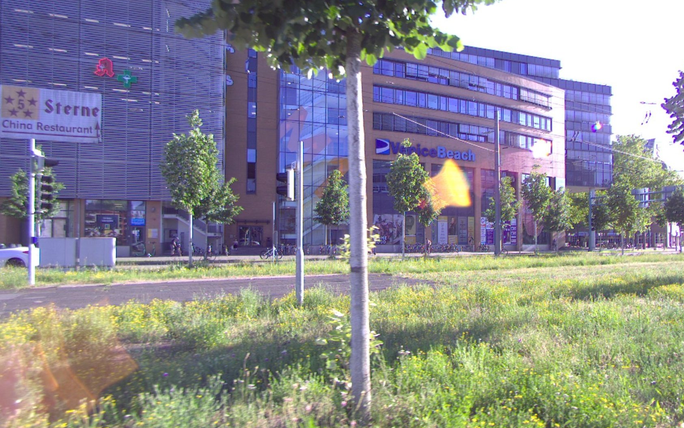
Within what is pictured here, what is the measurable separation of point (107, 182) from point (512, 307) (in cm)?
3548

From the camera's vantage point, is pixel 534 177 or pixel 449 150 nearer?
pixel 534 177

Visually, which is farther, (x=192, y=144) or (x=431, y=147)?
(x=431, y=147)

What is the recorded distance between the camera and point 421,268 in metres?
18.6

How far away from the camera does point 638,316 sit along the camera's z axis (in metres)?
6.28

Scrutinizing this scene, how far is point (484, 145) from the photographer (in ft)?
171

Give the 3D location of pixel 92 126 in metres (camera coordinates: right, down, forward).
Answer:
(-20.51, -6.85, 34.10)

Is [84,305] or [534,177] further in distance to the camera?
[534,177]

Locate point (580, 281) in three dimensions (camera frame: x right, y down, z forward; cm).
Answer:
(746, 202, 1209)

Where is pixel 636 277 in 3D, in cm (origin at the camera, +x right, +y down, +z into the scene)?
(972, 202, 1268)

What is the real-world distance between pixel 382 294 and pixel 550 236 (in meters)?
56.8

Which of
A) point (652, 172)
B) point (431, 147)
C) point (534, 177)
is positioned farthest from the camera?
point (652, 172)

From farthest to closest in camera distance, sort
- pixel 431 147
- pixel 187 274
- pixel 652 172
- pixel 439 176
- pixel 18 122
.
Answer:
pixel 652 172, pixel 439 176, pixel 431 147, pixel 18 122, pixel 187 274

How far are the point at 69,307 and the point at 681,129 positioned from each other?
1495 cm

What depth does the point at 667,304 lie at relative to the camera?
26.0ft

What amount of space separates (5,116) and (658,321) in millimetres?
42080

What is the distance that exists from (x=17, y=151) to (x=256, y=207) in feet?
65.0

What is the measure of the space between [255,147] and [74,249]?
28.4m

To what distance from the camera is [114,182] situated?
113 ft

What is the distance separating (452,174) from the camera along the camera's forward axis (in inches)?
2327

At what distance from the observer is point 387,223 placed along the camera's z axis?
4700cm

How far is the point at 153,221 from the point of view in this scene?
35471 millimetres

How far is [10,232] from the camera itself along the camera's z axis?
33.7m
